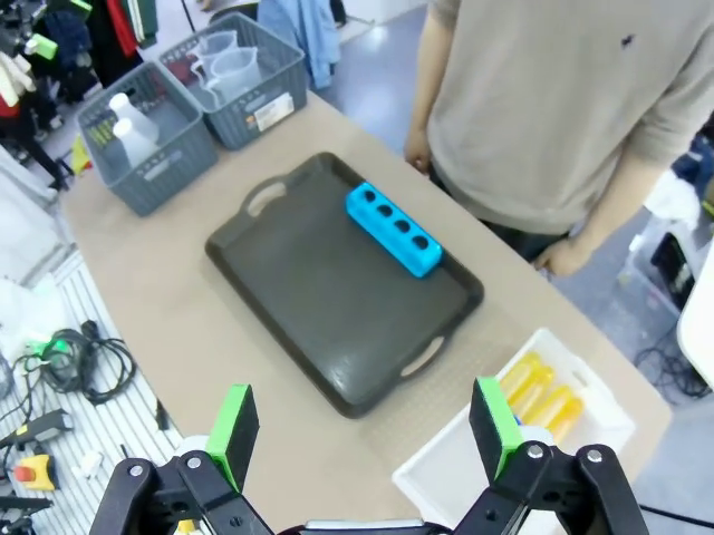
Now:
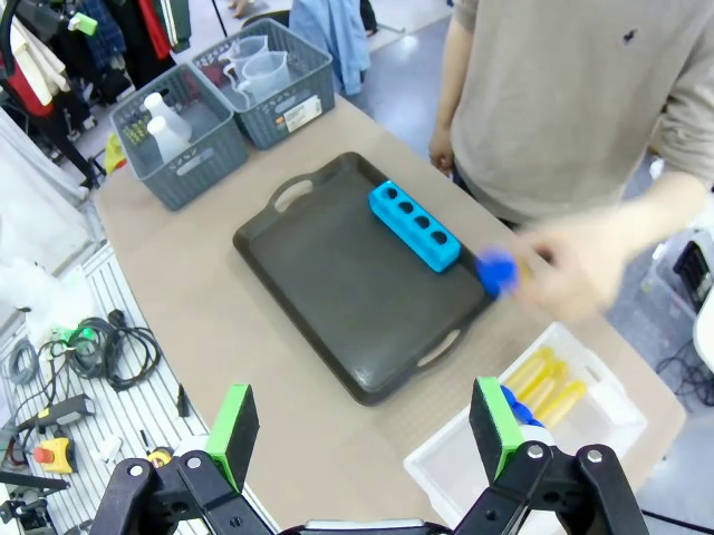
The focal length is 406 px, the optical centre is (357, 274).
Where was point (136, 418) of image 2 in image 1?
[116, 432]
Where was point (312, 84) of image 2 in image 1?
[284, 81]
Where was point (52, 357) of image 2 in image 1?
[27, 371]
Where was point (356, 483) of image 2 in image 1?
[344, 496]
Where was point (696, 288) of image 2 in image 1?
[674, 279]
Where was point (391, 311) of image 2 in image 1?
[371, 319]
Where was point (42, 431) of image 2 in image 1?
[22, 448]
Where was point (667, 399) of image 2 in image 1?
[653, 399]
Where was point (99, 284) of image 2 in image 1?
[71, 294]
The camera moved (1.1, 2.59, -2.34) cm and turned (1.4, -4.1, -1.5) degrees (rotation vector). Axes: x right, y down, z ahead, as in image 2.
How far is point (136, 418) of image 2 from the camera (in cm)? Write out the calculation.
In image 1: (116, 432)
Lens distortion: too large to triangulate
Depth ≈ 73.8 cm
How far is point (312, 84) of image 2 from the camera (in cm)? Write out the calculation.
In image 1: (284, 81)
Lens distortion: too large to triangulate
Depth ≈ 74.2 cm
